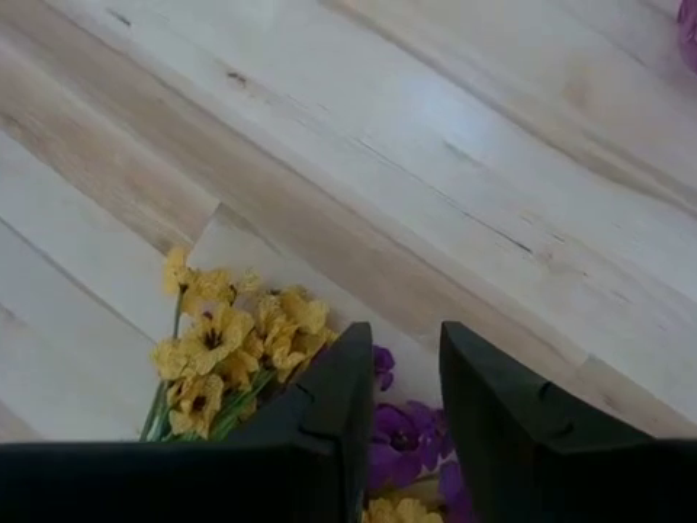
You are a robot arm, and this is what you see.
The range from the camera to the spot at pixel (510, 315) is 220 millimeters.
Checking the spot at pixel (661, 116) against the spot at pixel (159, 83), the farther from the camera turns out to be the spot at pixel (159, 83).
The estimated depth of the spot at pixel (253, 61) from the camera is 245 millimeters.
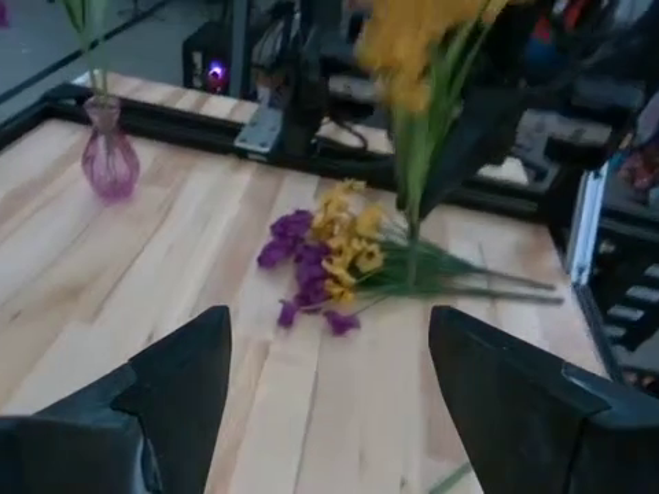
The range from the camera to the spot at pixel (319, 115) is 600 millimeters.
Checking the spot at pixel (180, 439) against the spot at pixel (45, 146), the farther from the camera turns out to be the spot at pixel (45, 146).
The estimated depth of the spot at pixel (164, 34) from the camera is 3355 millimeters.
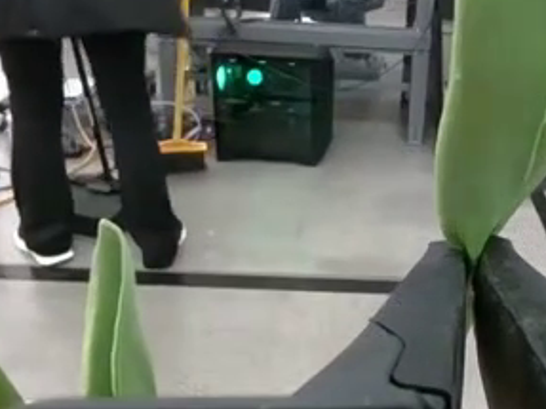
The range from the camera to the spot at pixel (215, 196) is 2590 millimeters.
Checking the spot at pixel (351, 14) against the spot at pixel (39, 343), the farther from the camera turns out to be the spot at pixel (351, 14).
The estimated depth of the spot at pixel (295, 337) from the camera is 1822 millimeters.
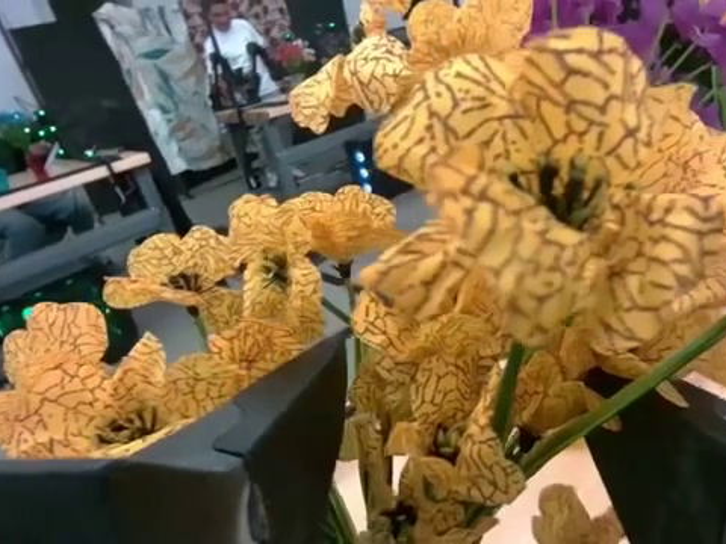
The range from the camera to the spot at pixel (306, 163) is 3608 millimeters.
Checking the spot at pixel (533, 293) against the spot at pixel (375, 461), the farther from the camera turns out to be the spot at pixel (375, 461).
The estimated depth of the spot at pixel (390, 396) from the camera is 125 millimeters.
